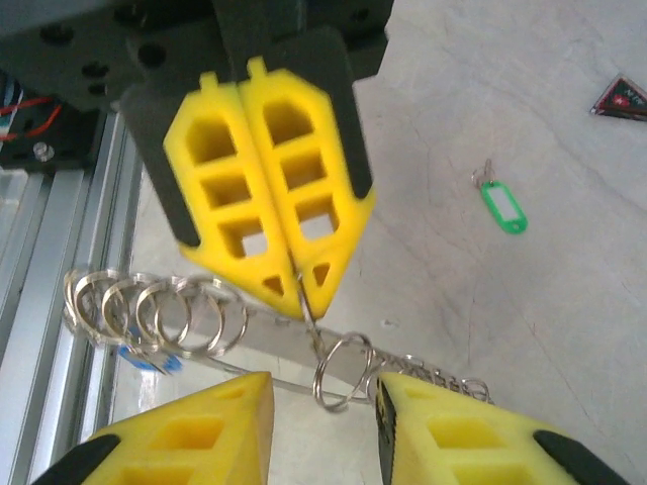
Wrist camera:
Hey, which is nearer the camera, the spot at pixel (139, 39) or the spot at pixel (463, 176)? the spot at pixel (139, 39)
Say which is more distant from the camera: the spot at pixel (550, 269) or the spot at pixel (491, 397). the spot at pixel (550, 269)
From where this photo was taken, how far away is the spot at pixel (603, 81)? 392 millimeters
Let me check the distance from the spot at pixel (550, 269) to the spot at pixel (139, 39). 280 millimeters
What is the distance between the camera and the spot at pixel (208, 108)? 89 millimeters
